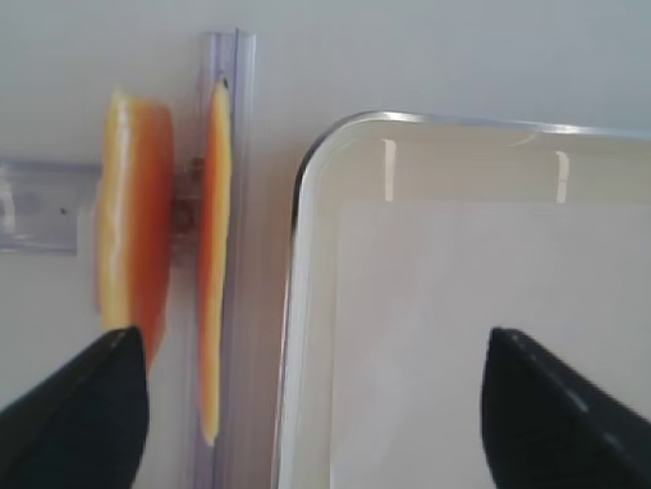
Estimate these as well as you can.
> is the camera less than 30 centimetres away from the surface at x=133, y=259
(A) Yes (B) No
(A)
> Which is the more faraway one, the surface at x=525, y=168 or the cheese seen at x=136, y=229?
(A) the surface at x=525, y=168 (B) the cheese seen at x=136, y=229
(A)
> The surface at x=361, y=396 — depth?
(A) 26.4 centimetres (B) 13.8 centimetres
(A)
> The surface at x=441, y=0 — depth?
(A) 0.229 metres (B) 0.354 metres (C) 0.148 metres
(A)
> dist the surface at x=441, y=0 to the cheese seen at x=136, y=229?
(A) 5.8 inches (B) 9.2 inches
(A)
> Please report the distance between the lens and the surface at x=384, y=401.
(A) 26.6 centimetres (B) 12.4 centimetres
(A)
